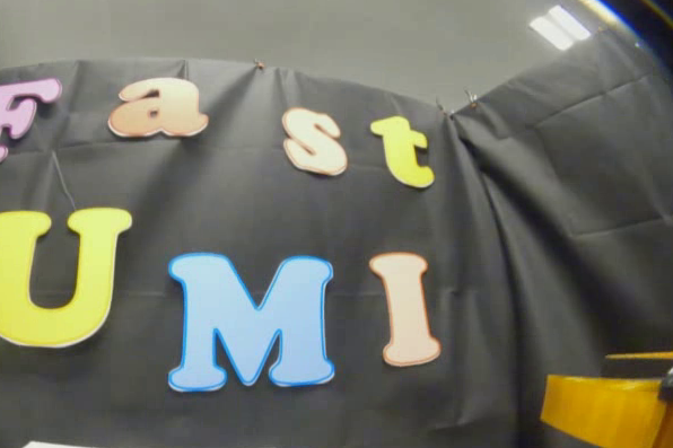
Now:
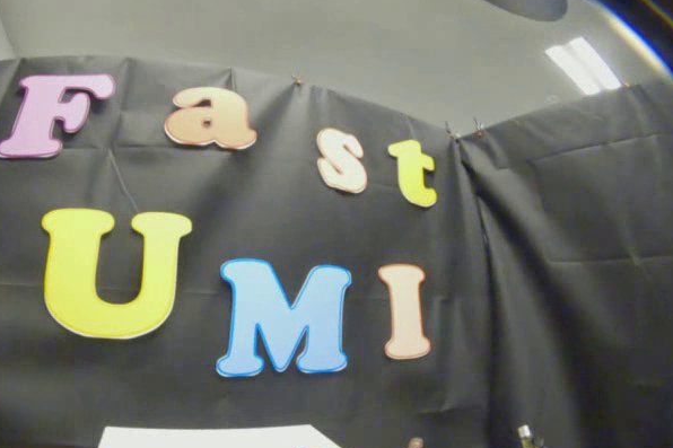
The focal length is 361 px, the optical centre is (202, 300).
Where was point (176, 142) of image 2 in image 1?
[120, 135]
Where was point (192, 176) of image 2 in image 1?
[138, 169]
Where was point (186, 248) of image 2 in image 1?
[128, 245]
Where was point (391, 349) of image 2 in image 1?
[390, 354]
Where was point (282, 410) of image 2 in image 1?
[255, 430]
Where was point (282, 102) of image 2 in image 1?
[241, 86]
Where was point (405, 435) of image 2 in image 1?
out of view
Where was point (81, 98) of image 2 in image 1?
[28, 104]
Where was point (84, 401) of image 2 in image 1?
[24, 415]
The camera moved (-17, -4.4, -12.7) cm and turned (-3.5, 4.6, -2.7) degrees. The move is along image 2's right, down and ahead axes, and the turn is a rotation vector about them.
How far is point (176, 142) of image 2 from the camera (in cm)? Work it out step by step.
In image 1: (120, 135)
Lens distortion: too large to triangulate
Depth ≈ 88.5 cm
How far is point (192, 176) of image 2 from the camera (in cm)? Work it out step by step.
In image 1: (138, 169)
Lens distortion: too large to triangulate
Depth ≈ 89.0 cm
